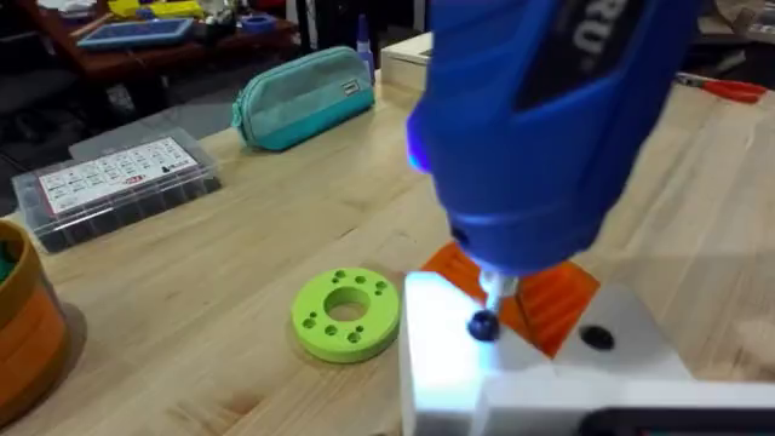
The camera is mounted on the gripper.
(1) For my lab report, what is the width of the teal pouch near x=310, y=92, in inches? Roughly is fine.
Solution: ~4 inches
